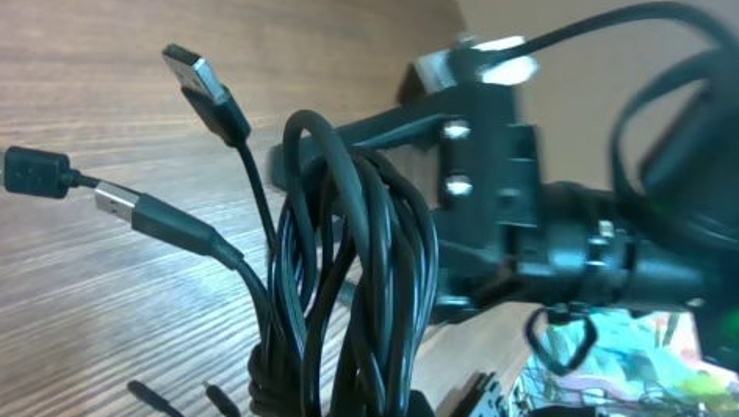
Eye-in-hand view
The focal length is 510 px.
<question>Camera-wise, the spot at pixel [385, 105] or the spot at pixel [105, 413], which is closer?</question>
<answer>The spot at pixel [105, 413]</answer>
<question>If you measured from the camera, would the spot at pixel [436, 74] or the spot at pixel [556, 413] be closer?</question>
<answer>The spot at pixel [436, 74]</answer>
<question>Which is nearer to us in this shot, the spot at pixel [313, 22] or the spot at pixel [193, 19]?</question>
<answer>The spot at pixel [193, 19]</answer>
<question>How long would a straight line from the spot at pixel [193, 19] to the spot at pixel [105, 413] be?</question>
<answer>297 millimetres</answer>
<question>How far away does the spot at pixel [481, 351] sit from the point where this was shot?</question>
<answer>643 millimetres</answer>
<question>How much distance lies between the spot at pixel [436, 74] and the spot at pixel [481, 351], point to point?</question>
<answer>481 millimetres</answer>
